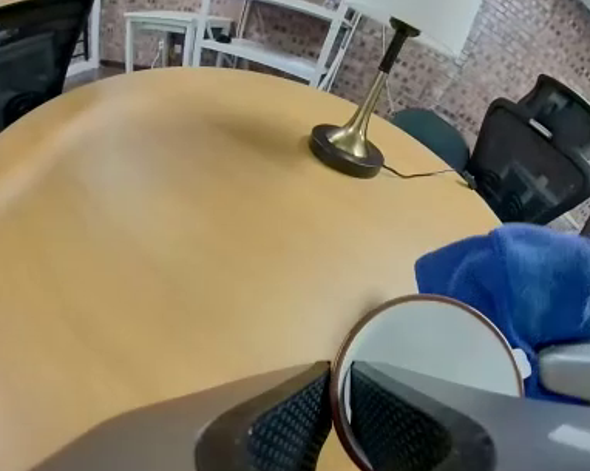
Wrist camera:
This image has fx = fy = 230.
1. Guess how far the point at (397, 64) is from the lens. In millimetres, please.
approximately 1607mm
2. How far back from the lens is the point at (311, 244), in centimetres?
approximately 22.8cm
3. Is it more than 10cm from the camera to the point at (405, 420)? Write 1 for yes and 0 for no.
0
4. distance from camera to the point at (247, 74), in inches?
approximately 22.4in
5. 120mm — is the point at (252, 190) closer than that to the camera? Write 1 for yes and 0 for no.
0
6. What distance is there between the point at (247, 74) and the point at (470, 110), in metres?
approximately 2.073m
